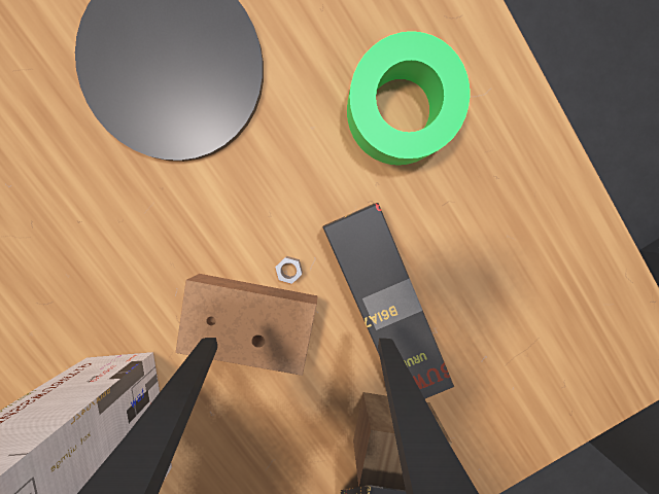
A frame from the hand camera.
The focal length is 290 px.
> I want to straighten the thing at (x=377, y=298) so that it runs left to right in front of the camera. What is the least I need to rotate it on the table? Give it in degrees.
66
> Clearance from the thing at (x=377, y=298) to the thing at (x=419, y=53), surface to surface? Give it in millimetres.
23
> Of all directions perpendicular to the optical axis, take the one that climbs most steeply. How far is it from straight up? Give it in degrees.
83
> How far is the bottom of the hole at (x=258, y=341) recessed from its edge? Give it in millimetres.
10
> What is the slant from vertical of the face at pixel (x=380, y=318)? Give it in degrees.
90
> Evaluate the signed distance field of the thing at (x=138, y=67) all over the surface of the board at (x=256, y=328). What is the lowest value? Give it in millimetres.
62
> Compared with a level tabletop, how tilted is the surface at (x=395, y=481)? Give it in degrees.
0
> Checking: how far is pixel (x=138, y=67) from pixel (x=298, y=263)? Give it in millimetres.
128
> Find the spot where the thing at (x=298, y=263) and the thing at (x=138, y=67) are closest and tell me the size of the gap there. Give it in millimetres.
67
